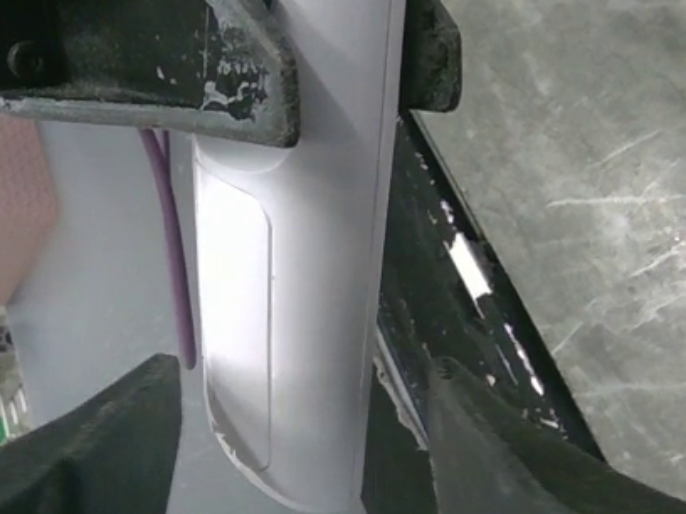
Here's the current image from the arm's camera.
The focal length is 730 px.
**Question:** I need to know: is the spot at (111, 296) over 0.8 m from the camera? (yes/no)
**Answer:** No

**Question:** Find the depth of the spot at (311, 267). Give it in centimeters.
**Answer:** 11.9 cm

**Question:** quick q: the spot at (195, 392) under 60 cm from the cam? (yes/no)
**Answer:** Yes

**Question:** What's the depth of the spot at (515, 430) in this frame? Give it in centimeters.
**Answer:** 10.0 cm

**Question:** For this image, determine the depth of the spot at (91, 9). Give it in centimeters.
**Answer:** 12.8 cm

